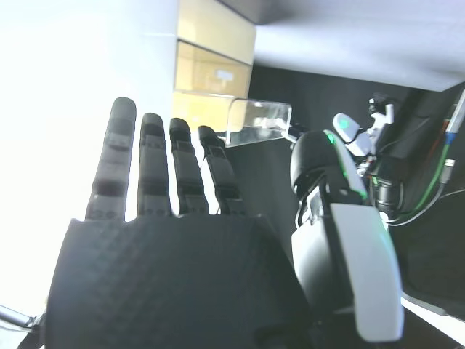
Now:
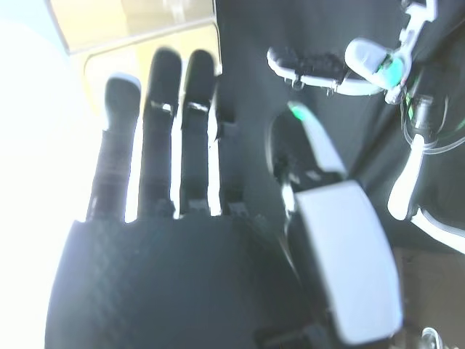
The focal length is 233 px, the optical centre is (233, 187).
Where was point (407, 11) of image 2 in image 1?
[372, 115]
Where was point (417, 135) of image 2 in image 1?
[382, 212]
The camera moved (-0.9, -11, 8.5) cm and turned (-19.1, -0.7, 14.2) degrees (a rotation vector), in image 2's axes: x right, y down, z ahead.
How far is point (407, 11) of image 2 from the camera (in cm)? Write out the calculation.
Same point in image 1: (372, 115)
Lens distortion: too large to triangulate
Depth by eye ≈ 29.5 cm
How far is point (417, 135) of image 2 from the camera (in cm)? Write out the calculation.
Same point in image 1: (382, 212)
Lens distortion: too large to triangulate
Depth by eye ≈ 42.3 cm
